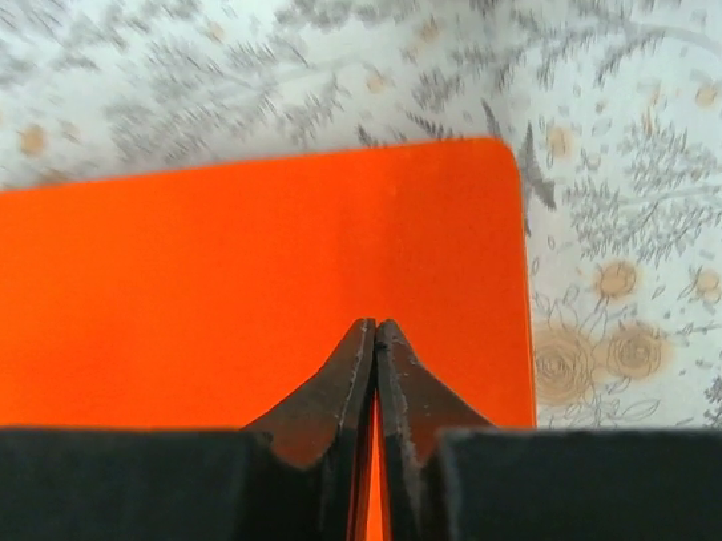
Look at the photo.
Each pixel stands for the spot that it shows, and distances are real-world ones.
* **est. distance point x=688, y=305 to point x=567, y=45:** 153 mm
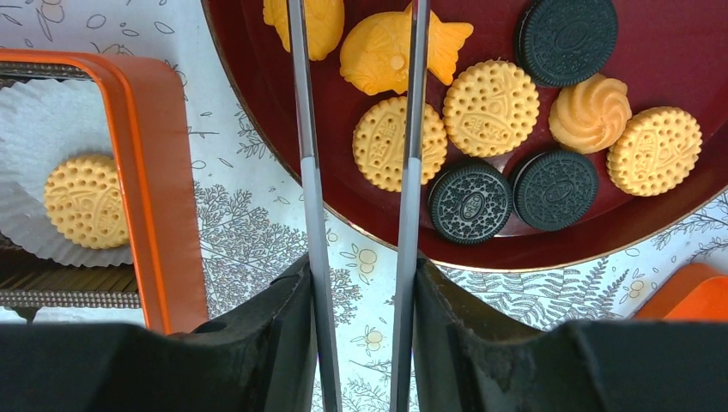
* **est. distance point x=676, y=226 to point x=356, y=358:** 222 mm
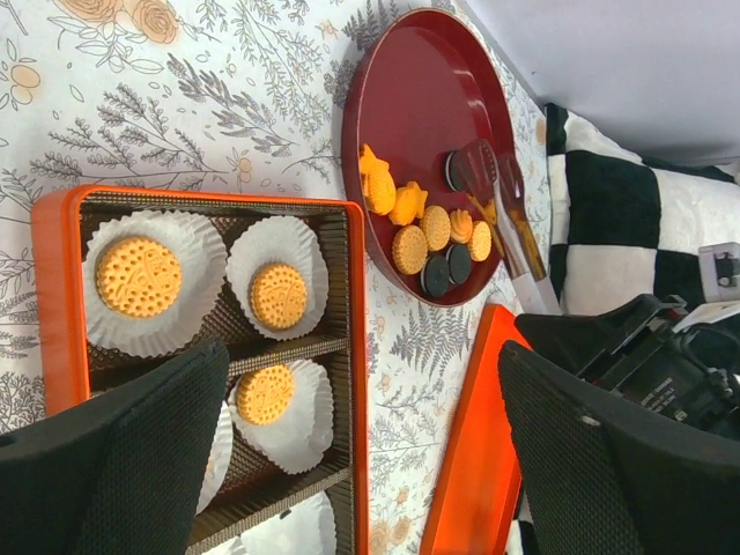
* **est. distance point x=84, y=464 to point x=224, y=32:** 340 mm
